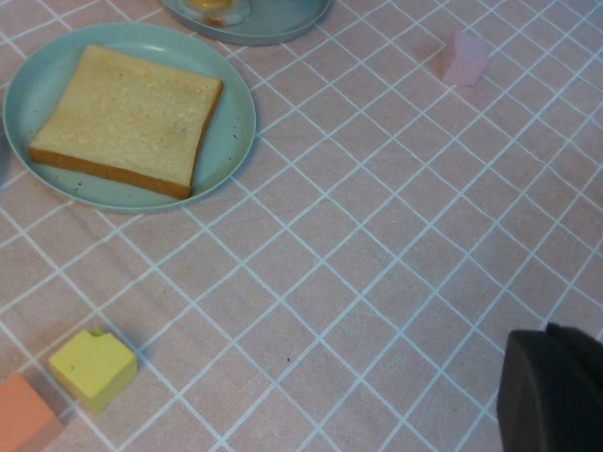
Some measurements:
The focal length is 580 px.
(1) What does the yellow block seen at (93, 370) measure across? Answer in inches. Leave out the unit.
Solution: 2
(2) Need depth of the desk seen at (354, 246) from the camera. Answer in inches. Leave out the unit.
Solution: 20
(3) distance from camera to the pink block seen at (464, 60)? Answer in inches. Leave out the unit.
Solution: 25
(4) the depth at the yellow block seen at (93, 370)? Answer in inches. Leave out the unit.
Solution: 14
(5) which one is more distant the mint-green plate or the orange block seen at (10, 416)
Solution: mint-green plate
